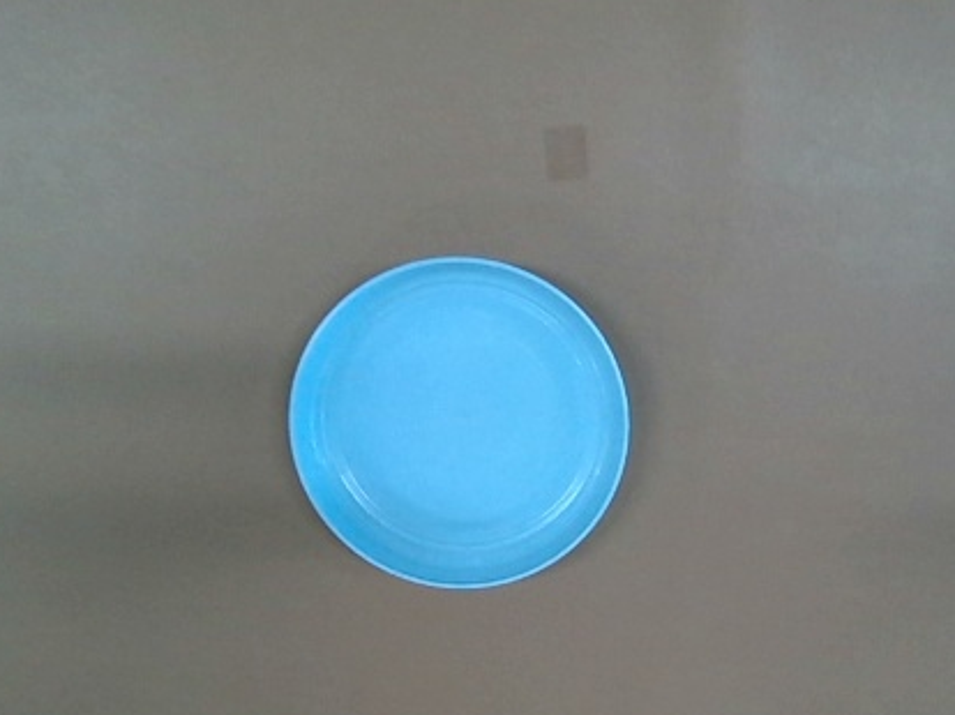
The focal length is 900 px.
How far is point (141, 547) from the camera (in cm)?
55.7
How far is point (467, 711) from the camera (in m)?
0.586
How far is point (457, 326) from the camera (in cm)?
53.1
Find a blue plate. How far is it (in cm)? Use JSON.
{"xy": [457, 395], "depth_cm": 54.0}
